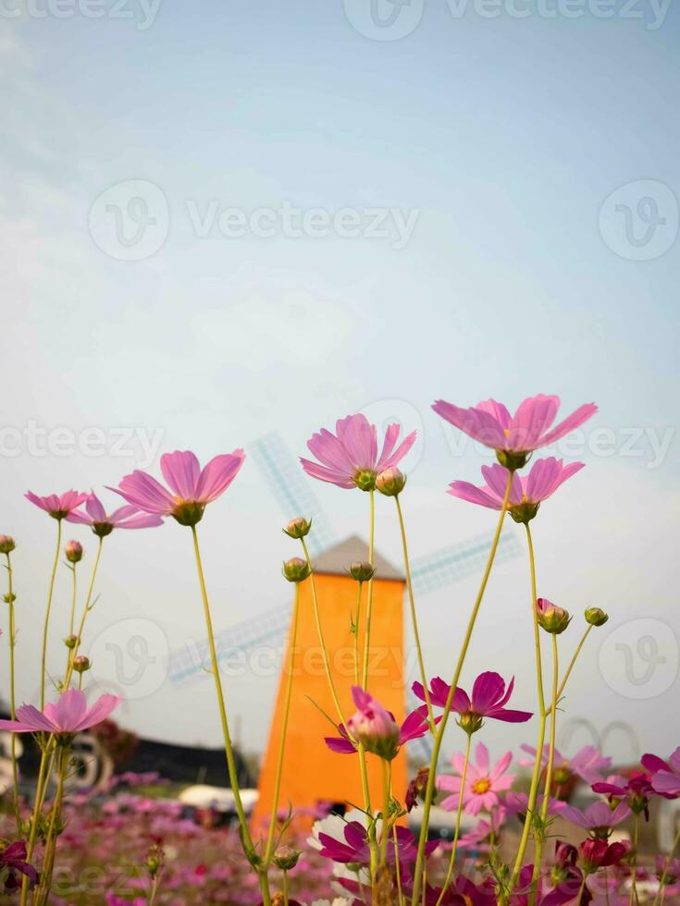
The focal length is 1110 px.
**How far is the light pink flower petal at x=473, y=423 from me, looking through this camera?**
The camera sees the light pink flower petal at x=473, y=423 at a depth of 19.5 inches.

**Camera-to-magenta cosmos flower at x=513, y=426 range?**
Measured from the camera, the magenta cosmos flower at x=513, y=426 is 20.0 inches away.

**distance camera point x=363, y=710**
The depth at point x=363, y=710 is 17.9 inches.

